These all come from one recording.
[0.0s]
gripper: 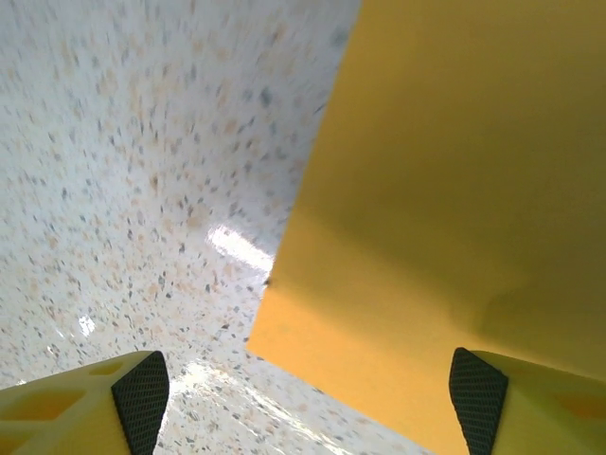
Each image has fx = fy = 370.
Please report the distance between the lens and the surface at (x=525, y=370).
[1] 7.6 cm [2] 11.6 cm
1
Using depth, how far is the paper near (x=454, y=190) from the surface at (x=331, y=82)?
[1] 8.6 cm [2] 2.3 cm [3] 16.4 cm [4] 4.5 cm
4
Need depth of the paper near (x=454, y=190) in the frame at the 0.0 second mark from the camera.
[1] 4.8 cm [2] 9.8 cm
2
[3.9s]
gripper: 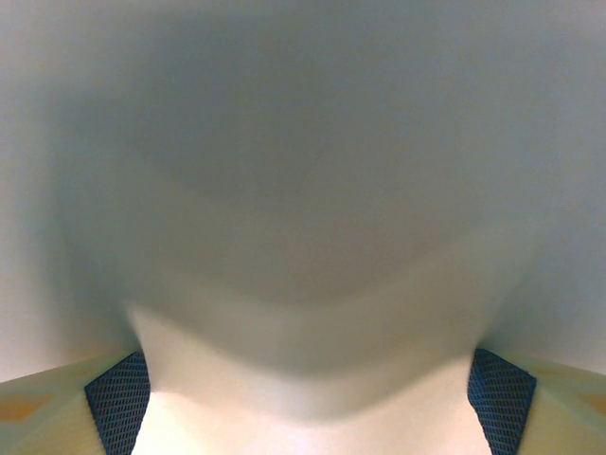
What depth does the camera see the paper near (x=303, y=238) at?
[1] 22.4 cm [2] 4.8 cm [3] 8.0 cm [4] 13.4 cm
3
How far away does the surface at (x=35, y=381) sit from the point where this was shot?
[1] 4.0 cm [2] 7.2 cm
2
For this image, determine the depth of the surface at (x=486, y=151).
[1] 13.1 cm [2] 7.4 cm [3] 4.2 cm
2
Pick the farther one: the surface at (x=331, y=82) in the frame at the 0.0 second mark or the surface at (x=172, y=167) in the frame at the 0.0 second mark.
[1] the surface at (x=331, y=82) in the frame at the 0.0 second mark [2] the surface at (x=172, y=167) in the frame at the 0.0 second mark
2
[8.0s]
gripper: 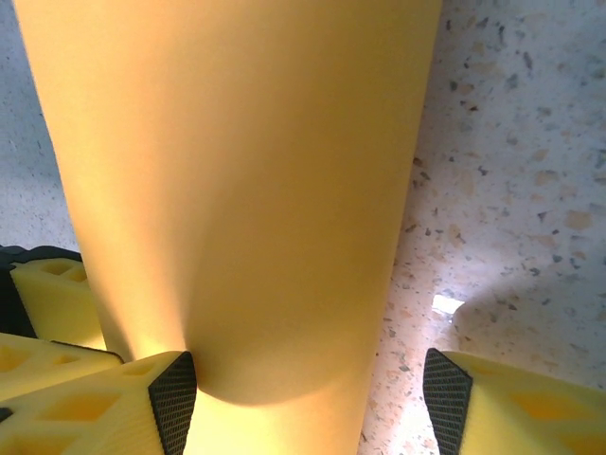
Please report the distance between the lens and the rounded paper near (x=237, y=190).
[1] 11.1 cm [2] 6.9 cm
2
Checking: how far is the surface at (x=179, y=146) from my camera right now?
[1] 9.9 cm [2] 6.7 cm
2
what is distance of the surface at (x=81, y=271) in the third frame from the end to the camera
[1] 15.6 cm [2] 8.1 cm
1
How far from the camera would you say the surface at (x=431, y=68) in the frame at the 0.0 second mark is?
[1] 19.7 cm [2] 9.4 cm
2
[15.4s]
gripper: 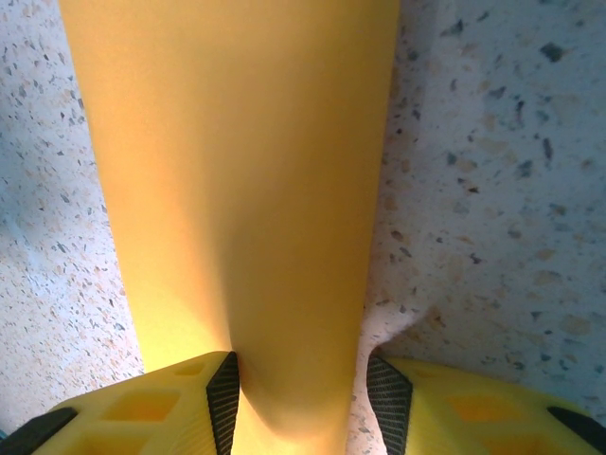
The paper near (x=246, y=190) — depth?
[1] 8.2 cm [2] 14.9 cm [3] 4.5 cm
1
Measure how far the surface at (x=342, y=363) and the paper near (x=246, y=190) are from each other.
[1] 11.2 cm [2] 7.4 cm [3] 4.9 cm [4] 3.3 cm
3
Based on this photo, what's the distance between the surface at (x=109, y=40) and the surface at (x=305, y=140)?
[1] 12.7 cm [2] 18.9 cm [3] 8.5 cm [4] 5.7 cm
4
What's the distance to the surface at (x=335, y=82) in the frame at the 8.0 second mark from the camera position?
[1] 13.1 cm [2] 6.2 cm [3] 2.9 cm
2
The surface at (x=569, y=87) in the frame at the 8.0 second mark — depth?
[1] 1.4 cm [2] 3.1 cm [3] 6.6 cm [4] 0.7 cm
3
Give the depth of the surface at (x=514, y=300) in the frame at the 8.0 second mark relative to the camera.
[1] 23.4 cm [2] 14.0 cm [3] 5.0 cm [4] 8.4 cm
4
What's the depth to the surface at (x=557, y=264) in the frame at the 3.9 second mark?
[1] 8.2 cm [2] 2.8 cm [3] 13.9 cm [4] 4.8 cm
1
